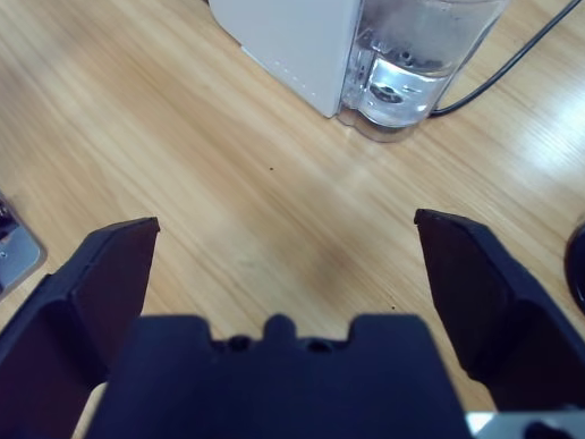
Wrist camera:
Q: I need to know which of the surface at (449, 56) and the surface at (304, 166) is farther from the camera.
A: surface at (304, 166)
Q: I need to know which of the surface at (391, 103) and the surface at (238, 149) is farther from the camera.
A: surface at (238, 149)
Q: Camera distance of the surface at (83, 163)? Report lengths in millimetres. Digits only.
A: 312
